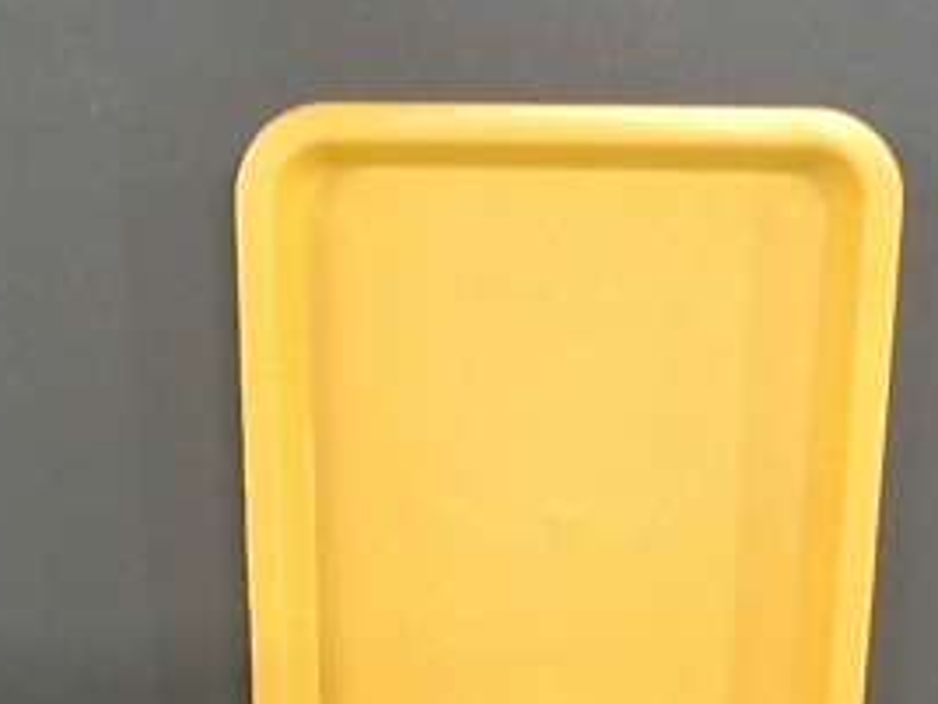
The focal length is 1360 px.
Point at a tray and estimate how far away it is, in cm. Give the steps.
Location: (568, 352)
Edges: (246, 493), (876, 493)
Size in the image = 876 - 246 = 630 px
Real size ≈ 26.5 cm
Depth = focal length × real size / size in the image = 1360 × 26.5 / 630 = 57.2 cm
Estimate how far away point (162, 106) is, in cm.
56.0
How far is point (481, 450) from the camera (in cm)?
59.1
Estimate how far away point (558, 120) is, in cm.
53.3
